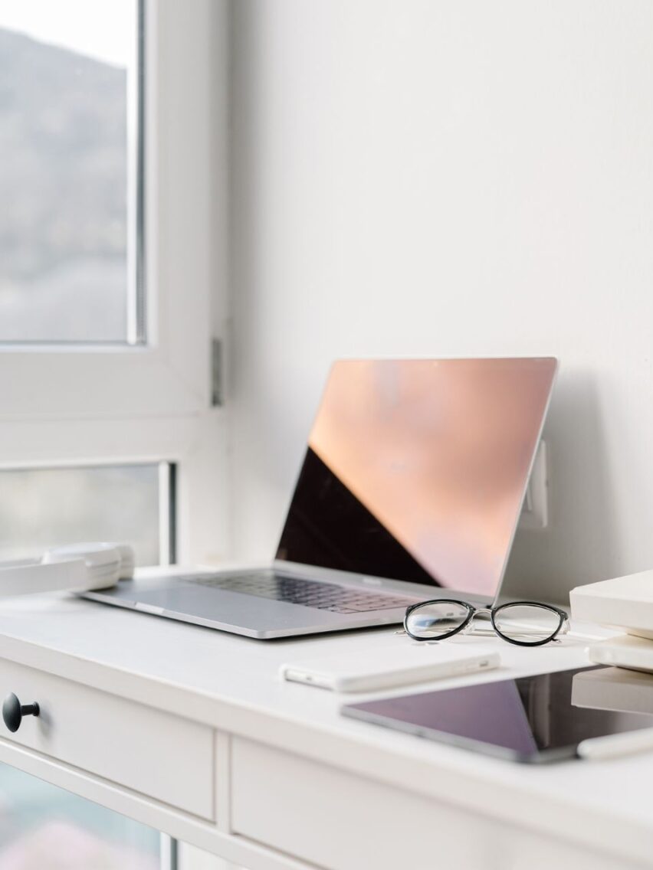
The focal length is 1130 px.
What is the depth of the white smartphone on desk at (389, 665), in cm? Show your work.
Edge pixels: (289, 682), (493, 647)
Actual span ≈ 15.4 cm
Apparent span = √((493 - 289)² + (682 - 647)²) = 207 px
Depth = focal length · actual span / apparent span = 1130 · 15.4 / 207 = 84.1 cm
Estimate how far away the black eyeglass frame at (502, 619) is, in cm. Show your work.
Edge pixels: (402, 621), (568, 626)
Actual span ≈ 14.5 cm
Apparent span = √((568 - 402)² + (626 - 621)²) = 166 px
Depth = focal length · actual span / apparent span = 1130 · 14.5 / 166 = 98.7 cm
